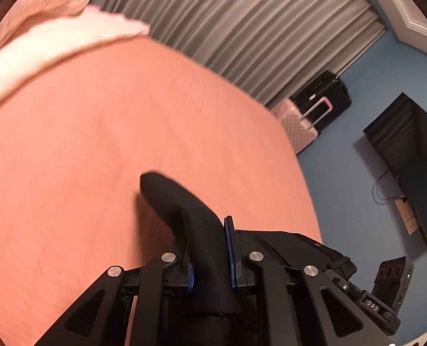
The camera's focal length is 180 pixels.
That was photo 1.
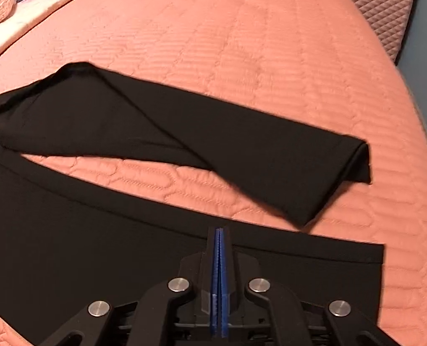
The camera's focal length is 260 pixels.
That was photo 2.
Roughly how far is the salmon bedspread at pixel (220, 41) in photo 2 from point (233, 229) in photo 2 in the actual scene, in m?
0.362
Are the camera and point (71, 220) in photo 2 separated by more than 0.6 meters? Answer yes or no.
no
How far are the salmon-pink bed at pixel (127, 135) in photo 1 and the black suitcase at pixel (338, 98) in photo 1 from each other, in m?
1.602
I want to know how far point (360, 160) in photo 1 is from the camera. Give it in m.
1.008
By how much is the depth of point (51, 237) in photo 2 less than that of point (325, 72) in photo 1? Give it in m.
0.913
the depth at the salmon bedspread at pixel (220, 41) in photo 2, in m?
0.447
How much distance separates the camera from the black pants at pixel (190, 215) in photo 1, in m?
0.115
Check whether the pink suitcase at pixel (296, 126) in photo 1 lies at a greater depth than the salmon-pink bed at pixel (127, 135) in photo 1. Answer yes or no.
yes
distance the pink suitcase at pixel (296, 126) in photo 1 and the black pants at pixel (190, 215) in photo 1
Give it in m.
1.506
